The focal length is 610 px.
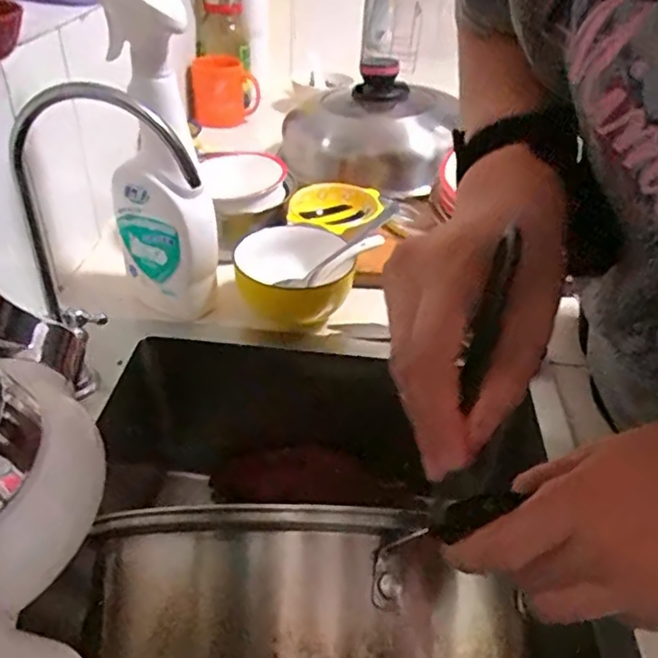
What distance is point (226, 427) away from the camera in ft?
1.867

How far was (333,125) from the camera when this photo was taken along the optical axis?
34.33 inches

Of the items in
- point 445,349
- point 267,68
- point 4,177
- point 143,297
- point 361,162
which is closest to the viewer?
point 445,349

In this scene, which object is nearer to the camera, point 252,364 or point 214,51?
point 252,364

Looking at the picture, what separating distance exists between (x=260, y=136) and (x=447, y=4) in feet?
1.954

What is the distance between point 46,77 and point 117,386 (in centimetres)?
30.5

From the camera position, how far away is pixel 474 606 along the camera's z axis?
30.3cm

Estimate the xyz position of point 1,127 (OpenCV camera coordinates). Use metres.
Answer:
(-0.277, -0.170, 0.518)

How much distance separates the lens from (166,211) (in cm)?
53.4

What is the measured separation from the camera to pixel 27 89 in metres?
0.546

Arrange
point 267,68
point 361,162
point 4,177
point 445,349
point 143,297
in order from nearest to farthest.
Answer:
1. point 445,349
2. point 4,177
3. point 143,297
4. point 361,162
5. point 267,68

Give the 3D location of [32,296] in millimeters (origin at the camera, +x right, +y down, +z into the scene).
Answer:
(-285, -32, 588)

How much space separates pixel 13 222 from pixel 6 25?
0.555ft

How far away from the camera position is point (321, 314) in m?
0.584

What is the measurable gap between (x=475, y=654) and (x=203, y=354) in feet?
1.175

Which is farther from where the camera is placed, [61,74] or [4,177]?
[61,74]

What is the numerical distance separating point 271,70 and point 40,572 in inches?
49.02

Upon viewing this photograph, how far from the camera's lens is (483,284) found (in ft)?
0.790

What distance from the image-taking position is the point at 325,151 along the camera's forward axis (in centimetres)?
84.6

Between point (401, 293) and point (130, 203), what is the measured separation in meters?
0.375

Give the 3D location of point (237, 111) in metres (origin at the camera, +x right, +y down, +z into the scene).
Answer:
(-0.159, -0.378, 1.065)

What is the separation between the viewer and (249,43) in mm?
1116

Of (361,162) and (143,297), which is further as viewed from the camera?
(361,162)
